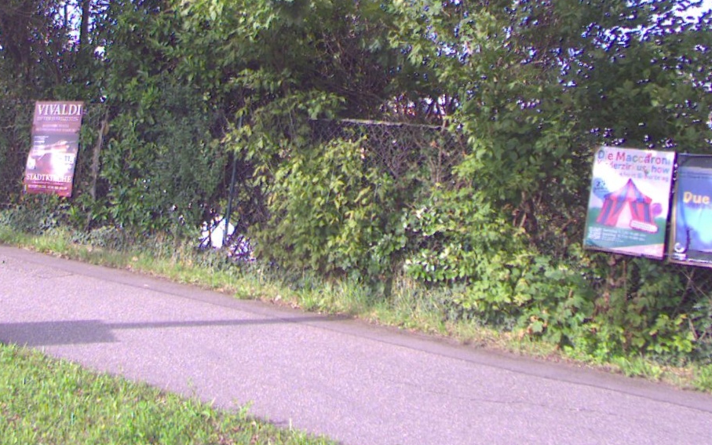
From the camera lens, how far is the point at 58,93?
1015 centimetres

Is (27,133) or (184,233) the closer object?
(184,233)

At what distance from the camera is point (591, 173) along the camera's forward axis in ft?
24.3

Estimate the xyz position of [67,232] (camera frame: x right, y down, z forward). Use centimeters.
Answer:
(-361, 13, 931)

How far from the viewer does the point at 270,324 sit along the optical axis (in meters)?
6.69

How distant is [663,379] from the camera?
661 cm

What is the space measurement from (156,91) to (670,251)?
5.57 m

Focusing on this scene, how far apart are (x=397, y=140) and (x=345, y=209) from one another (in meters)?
1.39

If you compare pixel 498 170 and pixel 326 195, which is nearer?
pixel 498 170

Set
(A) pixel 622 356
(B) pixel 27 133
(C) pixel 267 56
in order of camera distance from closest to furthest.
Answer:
(A) pixel 622 356
(C) pixel 267 56
(B) pixel 27 133

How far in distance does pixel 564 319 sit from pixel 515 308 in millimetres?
450

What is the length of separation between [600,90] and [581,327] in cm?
198

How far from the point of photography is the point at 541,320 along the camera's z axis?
23.3 feet

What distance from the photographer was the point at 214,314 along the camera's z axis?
22.4 feet

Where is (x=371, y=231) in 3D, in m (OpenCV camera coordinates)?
(0.12, 0.08, 7.80)

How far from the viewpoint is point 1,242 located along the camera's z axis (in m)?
9.15

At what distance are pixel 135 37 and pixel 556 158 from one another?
200 inches

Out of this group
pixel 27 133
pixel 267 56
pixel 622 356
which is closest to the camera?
pixel 622 356

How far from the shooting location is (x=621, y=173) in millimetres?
7136

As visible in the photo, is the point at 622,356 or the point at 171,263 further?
the point at 171,263

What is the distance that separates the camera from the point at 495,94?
26.7ft

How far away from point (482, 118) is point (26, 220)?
5.90 metres

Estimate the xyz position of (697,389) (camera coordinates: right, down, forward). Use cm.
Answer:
(249, 119, 646)
